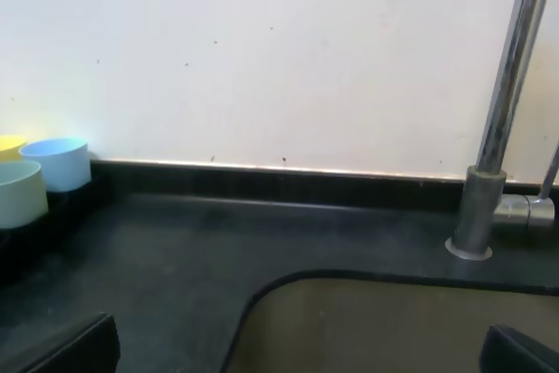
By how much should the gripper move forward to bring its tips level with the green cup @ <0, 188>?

Approx. 25.3 cm.

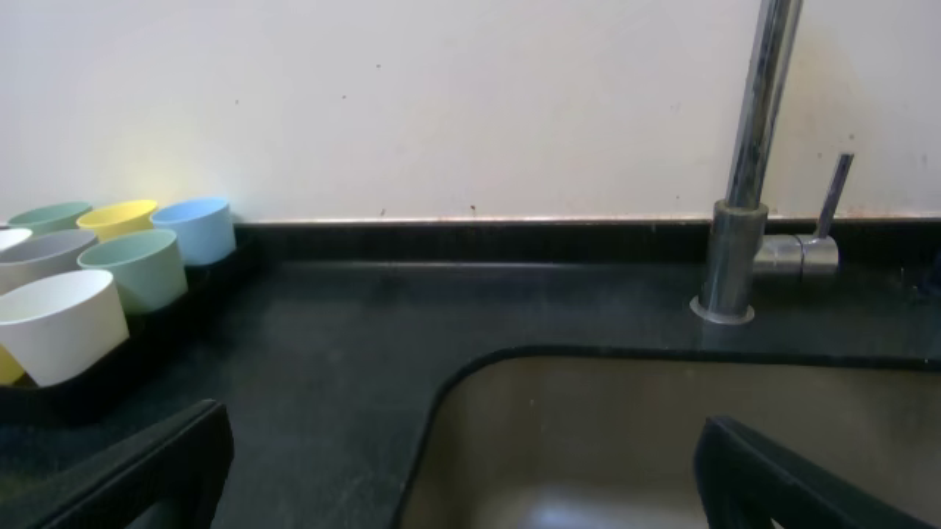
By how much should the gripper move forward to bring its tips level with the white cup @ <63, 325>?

Approx. 18.9 cm.

